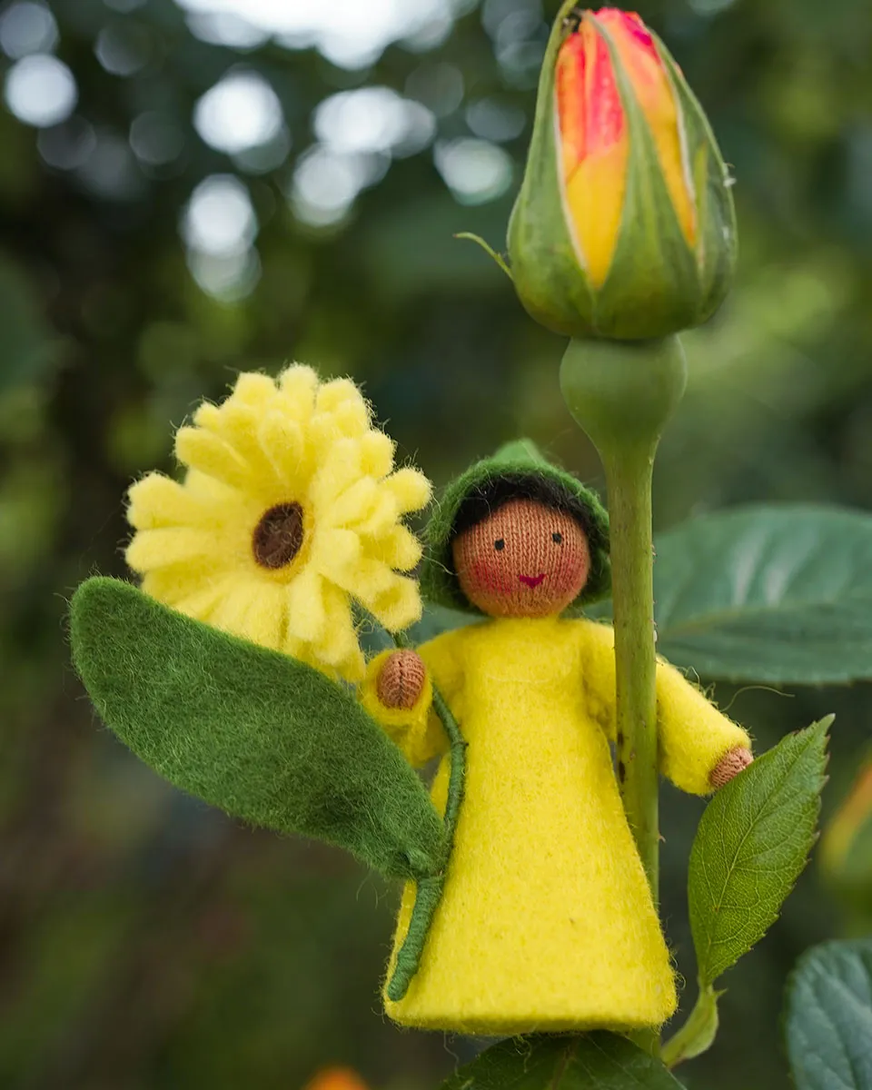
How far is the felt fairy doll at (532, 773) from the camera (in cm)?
31.9
